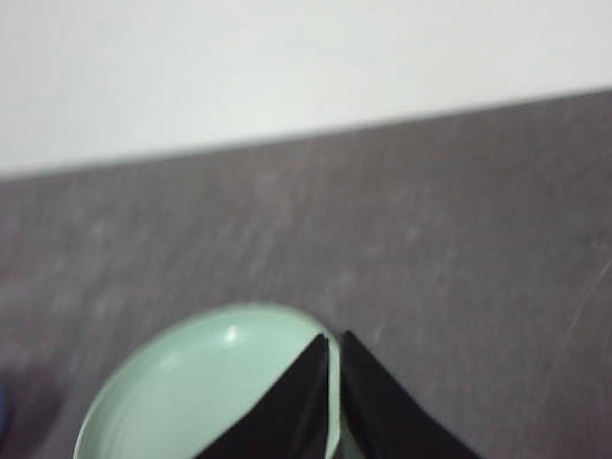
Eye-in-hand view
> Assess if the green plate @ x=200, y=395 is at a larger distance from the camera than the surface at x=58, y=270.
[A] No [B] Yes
A
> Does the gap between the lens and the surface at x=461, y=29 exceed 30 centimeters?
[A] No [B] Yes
B
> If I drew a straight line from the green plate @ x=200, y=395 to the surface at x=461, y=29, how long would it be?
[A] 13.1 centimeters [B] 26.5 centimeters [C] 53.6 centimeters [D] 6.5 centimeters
C
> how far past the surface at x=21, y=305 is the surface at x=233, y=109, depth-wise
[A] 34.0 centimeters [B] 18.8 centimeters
B
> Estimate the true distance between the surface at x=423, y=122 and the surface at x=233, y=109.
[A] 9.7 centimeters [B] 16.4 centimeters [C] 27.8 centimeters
C
